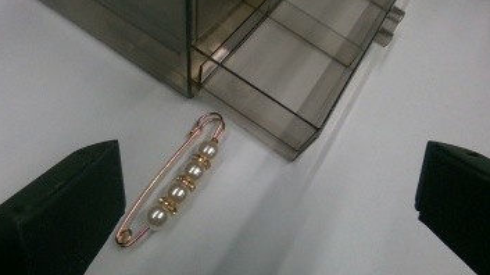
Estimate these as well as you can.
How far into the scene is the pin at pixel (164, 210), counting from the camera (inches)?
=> 5.2 in
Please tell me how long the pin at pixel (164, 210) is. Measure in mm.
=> 75 mm
